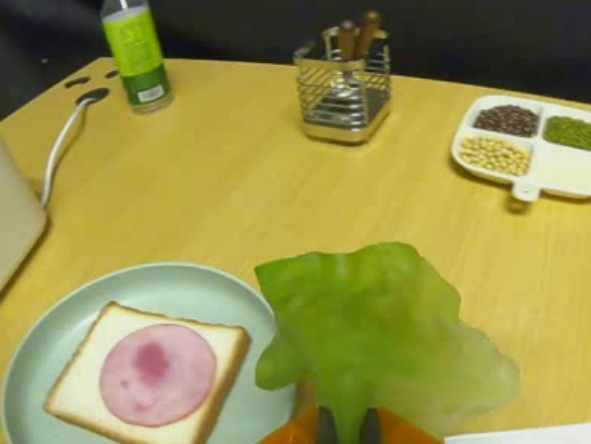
Is the spot at (571, 275) farther from the camera than the spot at (239, 443), or is it the other way around?
(A) the spot at (239, 443)
(B) the spot at (571, 275)
Answer:
(B) the spot at (571, 275)
Let me check the distance from the spot at (143, 158) to the spot at (571, 275).
(A) 31 centimetres
(B) 22 centimetres
(C) 64 centimetres
(D) 45 centimetres
Answer:
(D) 45 centimetres
Tell me the distance from the viewpoint to the spot at (143, 158).
(A) 55 centimetres
(B) 26 centimetres
Answer:
(A) 55 centimetres
Give me the depth of the spot at (8, 221).
(A) 75 centimetres
(B) 39 centimetres
Answer:
(B) 39 centimetres
Range to the spot at (146, 45)?
(A) 58 centimetres
(B) 27 centimetres
Answer:
(A) 58 centimetres
At what distance from the camera does the spot at (174, 142) appear?
(A) 124 centimetres
(B) 26 centimetres
(C) 57 centimetres
Answer:
(C) 57 centimetres
